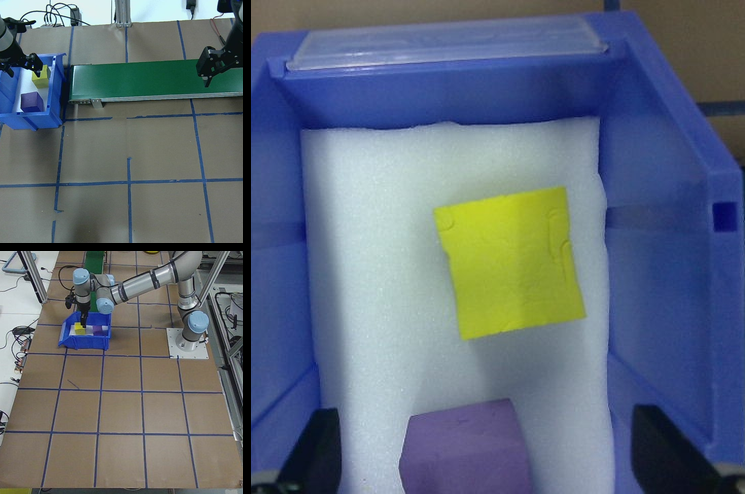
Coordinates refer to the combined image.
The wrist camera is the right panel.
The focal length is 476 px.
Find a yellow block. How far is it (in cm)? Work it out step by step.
Location: (511, 262)
Endpoints: (498, 195), (523, 328)
Size in the image = √((523 - 498)² + (328 - 195)²) = 135 px
True size ≈ 6.1 cm
Distance = focal length · true size / size in the image = 476 · 6.1 / 135 = 21.5 cm
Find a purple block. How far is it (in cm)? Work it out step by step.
Location: (469, 447)
Endpoints: (403, 447), (525, 447)
Size in the image = 525 - 403 = 122 px
True size ≈ 6.1 cm
Distance = focal length · true size / size in the image = 476 · 6.1 / 122 = 23.8 cm
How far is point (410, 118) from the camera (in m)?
0.27
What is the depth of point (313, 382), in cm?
27.2
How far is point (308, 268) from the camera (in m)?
0.28
